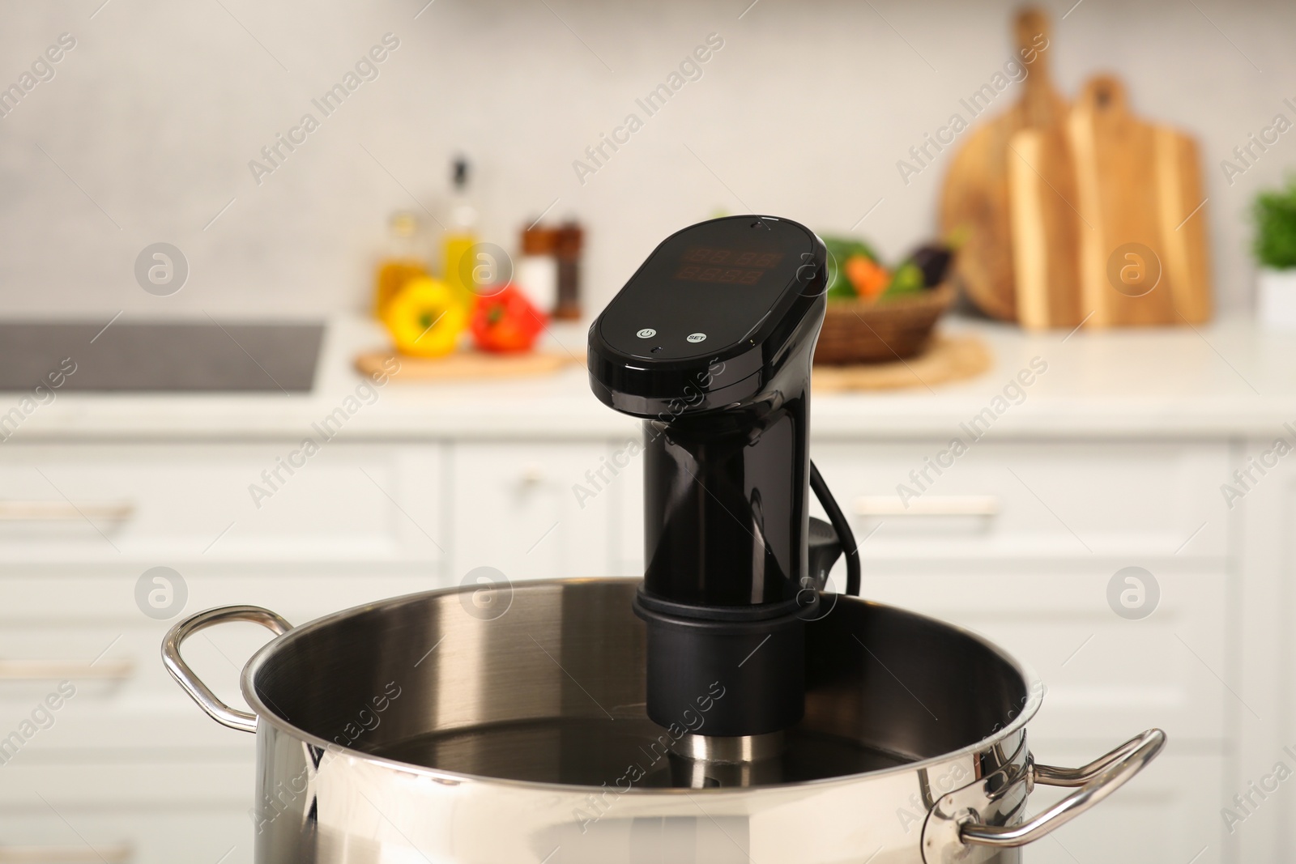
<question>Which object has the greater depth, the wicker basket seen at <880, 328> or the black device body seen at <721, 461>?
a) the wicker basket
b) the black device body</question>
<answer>a</answer>
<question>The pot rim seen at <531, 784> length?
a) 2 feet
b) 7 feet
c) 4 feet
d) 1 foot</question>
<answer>d</answer>
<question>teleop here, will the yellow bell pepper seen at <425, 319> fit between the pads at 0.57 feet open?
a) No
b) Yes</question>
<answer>b</answer>
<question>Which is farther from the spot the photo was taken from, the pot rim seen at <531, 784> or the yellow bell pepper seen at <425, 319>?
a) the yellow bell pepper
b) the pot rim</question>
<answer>a</answer>
